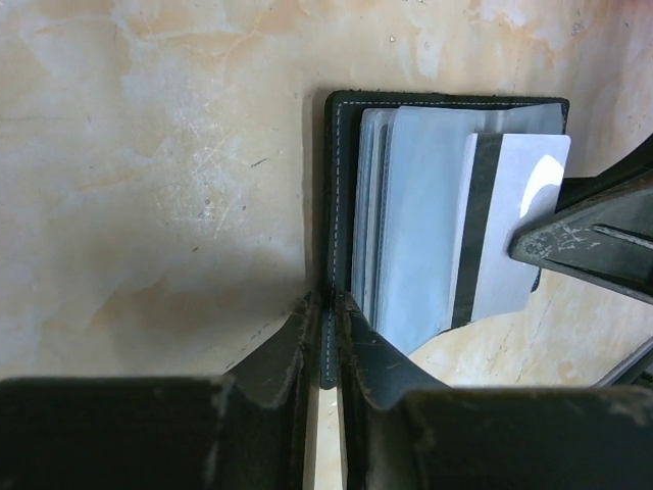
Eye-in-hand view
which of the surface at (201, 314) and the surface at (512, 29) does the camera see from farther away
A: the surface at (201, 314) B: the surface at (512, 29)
B: the surface at (512, 29)
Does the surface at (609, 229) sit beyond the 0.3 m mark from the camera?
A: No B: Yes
A: No
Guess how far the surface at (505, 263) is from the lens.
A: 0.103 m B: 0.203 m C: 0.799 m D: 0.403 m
B: 0.203 m
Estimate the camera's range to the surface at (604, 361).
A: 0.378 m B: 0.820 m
A: 0.378 m
